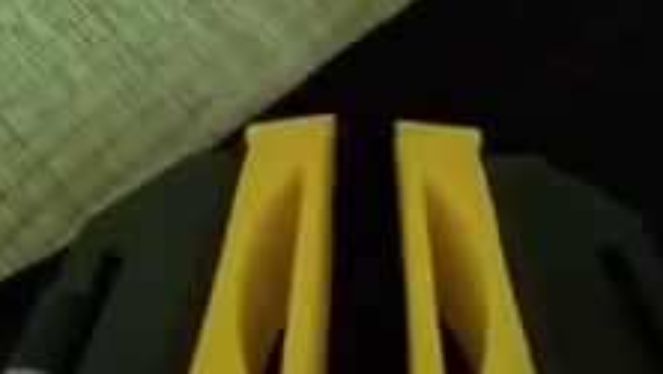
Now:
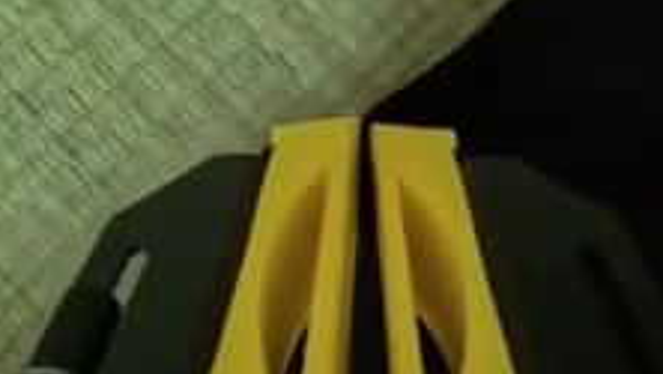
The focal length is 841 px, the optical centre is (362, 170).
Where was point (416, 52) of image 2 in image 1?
out of view
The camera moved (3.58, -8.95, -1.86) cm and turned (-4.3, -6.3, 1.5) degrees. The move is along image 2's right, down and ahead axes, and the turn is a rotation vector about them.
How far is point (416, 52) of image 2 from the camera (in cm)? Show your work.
In image 1: out of view, so can't triangulate
Estimated depth ≈ 38.1 cm
